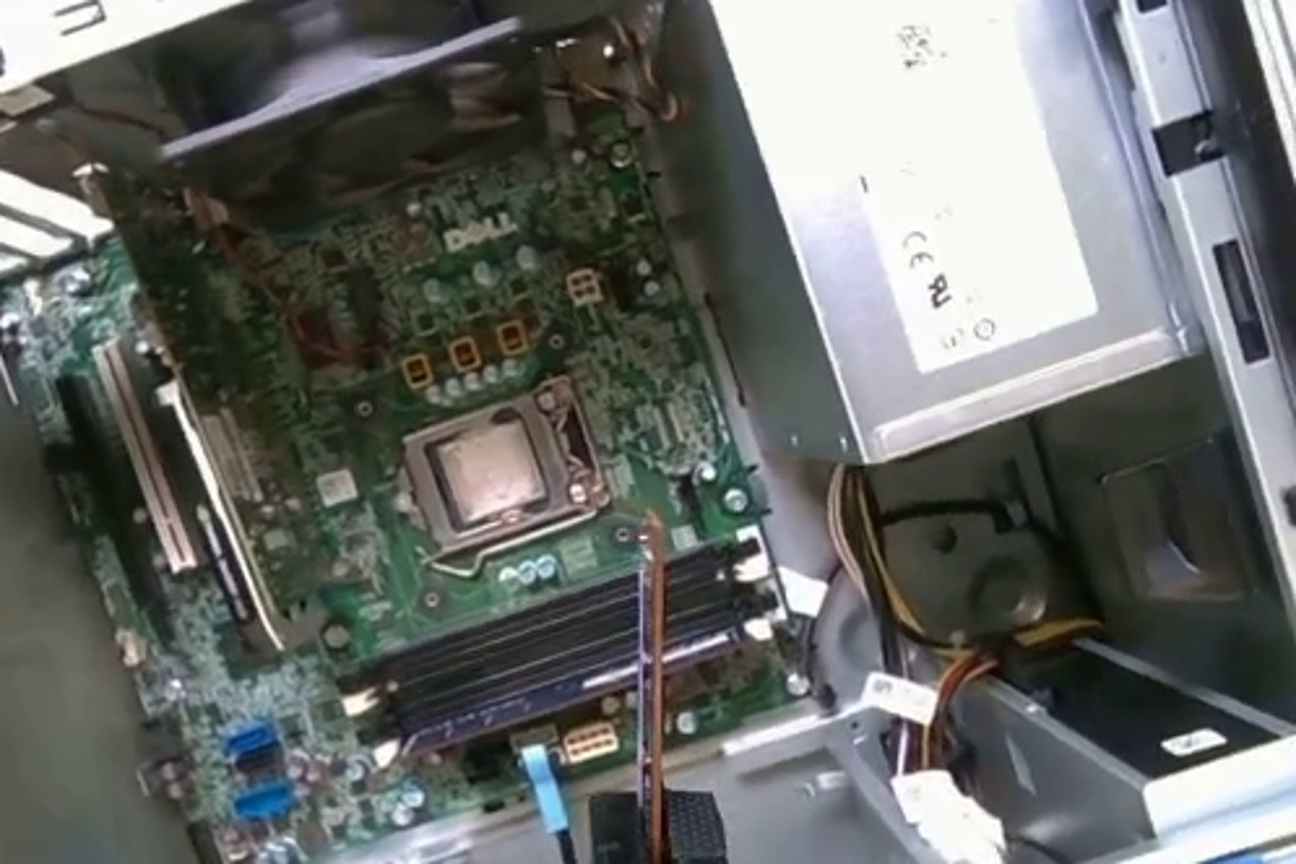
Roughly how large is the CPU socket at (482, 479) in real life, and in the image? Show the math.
Actual size ≈ 6.6 cm
Edge pixels: (420, 502), (588, 441)
Size in the image = sqrt((588 - 420)^2 + (502 - 441)^2) = 179 px
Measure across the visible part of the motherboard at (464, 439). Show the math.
Actual size ≈ 24.5 cm
Edge pixels: (90, 563), (710, 358)
Size in the image = sqrt((710 - 90)^2 + (563 - 358)^2) = 653 px
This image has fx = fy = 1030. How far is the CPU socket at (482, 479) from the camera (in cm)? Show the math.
Depth = focal length * actual size / size in the image = 1030 * 6.6 / 179 = 38.0 cm
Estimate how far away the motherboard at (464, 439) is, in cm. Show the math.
Depth = focal length * actual size / size in the image = 1030 * 24.5 / 653 = 38.6 cm
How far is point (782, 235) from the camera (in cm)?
24.0
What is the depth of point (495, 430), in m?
0.376
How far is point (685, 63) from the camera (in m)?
0.278
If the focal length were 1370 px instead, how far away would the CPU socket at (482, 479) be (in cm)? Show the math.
Depth = focal length * actual size / size in the image = 1370 * 6.6 / 179 = 50.5 cm
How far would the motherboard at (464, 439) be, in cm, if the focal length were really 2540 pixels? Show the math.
Depth = focal length * actual size / size in the image = 2540 * 24.5 / 653 = 95.3 cm
